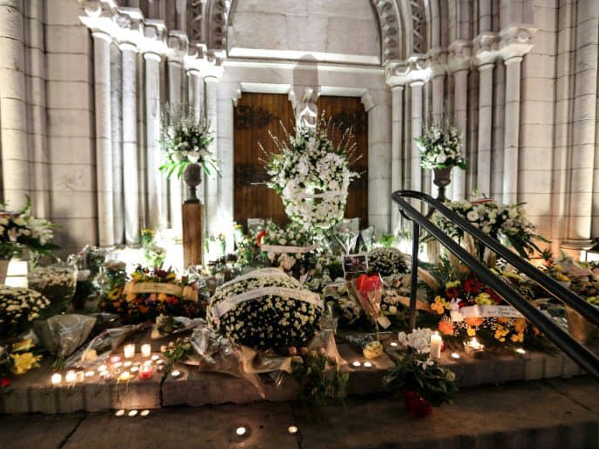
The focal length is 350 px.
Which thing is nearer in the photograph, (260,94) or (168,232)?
(168,232)

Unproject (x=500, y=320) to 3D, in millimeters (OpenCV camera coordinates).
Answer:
(1412, 675, 2470)

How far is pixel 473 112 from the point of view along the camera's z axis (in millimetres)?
6300

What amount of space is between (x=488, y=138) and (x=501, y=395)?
5019mm

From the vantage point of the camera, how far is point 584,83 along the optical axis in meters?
5.47

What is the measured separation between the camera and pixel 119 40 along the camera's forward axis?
4872 millimetres

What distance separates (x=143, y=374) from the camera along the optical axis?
2018 millimetres

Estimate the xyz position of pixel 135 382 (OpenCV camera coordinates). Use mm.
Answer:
(-947, 913, 1984)

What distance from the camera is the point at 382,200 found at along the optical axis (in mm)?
7195

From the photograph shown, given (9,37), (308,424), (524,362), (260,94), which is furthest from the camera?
(260,94)

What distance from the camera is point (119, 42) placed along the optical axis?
4892 millimetres

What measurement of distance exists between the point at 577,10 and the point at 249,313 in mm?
6978

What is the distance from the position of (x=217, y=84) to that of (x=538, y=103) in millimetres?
5495

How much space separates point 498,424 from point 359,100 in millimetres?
6691

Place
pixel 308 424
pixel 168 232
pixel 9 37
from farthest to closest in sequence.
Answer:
pixel 168 232, pixel 9 37, pixel 308 424

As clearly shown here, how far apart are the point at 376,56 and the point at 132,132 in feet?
16.3

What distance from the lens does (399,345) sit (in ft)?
8.24

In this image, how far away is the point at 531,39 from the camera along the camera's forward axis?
18.2ft

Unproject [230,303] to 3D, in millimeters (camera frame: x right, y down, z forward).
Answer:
(-435, 496, 2162)

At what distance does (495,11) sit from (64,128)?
6.75 metres

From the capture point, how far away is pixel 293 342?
218cm

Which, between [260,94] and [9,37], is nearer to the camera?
[9,37]

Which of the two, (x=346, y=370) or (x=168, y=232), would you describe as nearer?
(x=346, y=370)
